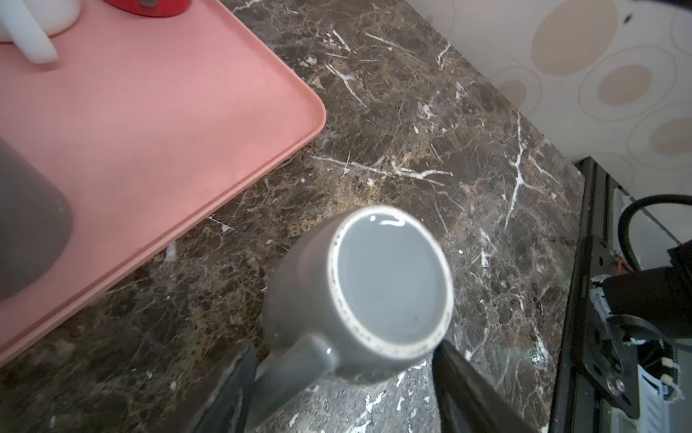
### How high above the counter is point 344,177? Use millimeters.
0

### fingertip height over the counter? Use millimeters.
77

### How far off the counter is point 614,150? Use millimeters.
30

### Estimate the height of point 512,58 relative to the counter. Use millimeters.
24

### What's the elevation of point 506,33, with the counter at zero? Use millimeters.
43

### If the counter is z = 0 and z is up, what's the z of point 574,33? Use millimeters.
96

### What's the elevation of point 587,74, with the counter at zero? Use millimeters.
74

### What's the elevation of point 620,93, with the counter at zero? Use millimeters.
83

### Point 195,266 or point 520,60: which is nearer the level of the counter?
point 195,266

